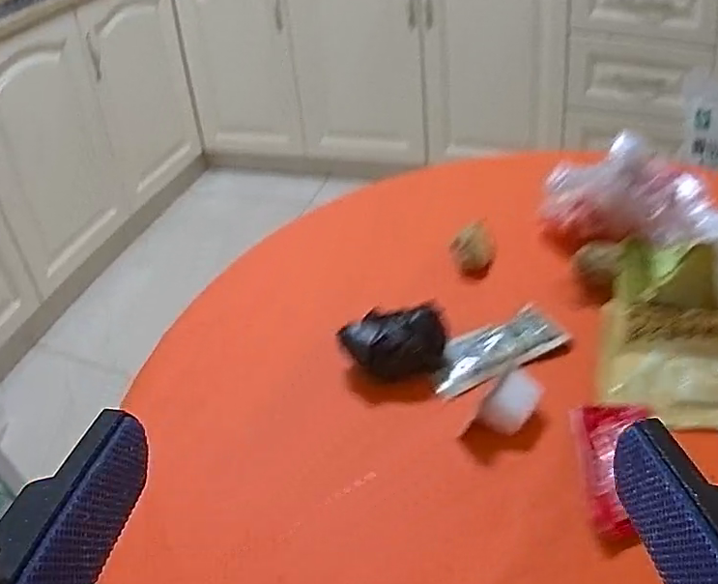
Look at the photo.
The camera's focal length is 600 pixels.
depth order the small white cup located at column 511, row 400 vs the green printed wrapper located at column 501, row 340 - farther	The green printed wrapper
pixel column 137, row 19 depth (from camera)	63.4 inches
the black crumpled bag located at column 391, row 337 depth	14.7 inches
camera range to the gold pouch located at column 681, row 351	13.7 inches
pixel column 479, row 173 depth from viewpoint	22.0 inches
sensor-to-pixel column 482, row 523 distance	11.7 inches
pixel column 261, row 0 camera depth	65.0 inches
